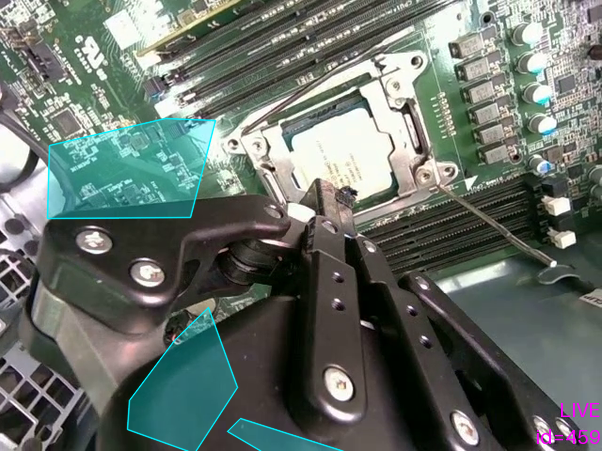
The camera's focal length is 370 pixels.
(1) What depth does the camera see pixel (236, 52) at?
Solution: Approximately 0.165 m.
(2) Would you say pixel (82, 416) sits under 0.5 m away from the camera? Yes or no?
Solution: Yes.
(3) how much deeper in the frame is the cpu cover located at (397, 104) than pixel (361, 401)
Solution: Approximately 0.110 m.
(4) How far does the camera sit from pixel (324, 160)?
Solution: Approximately 0.180 m.
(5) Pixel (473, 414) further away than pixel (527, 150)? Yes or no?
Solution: No.
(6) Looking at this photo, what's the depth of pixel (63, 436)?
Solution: Approximately 0.226 m.
